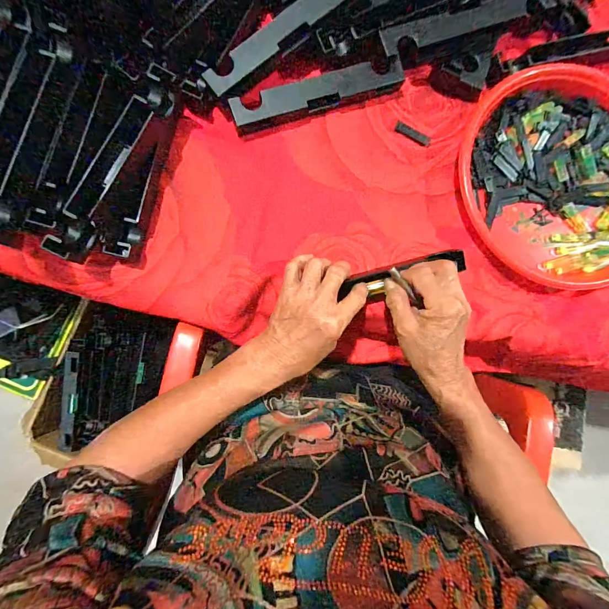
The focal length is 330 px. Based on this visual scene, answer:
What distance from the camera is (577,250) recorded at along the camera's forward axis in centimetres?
39.5

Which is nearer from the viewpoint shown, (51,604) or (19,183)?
(51,604)

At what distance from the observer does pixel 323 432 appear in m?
0.30

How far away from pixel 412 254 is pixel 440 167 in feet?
0.36

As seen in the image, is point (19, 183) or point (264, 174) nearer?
point (19, 183)

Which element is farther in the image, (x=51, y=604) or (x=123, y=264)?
(x=123, y=264)

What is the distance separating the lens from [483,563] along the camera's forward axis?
0.21 m

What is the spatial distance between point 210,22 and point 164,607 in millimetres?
466

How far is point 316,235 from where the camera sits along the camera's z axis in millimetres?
373

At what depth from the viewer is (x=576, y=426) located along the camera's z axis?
70.5 centimetres

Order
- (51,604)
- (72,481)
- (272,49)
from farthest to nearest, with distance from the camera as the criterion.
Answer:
(272,49) → (72,481) → (51,604)

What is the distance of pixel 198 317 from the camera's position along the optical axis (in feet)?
1.15

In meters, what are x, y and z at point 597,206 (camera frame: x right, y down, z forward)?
(0.348, -0.117, 0.397)

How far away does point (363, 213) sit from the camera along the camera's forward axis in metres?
0.38

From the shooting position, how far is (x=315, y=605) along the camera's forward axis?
0.579 ft

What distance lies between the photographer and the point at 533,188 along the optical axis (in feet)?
1.29

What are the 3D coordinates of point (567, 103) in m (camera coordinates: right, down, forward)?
(0.315, -0.239, 0.398)

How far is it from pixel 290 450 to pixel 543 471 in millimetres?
302

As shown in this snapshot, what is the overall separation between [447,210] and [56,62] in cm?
40.1

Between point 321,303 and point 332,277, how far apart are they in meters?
0.03

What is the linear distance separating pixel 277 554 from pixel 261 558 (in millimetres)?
10

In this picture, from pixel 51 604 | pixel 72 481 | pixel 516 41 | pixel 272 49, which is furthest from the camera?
pixel 516 41

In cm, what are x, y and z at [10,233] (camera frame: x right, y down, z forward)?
(-24.3, -5.9, 27.6)
